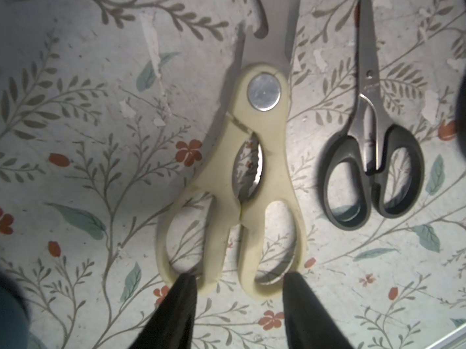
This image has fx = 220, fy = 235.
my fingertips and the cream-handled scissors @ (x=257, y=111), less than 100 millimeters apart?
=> yes
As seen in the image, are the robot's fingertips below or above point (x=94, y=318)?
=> above
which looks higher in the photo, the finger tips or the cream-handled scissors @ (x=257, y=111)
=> the cream-handled scissors @ (x=257, y=111)
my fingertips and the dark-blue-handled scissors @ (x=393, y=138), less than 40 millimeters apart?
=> no
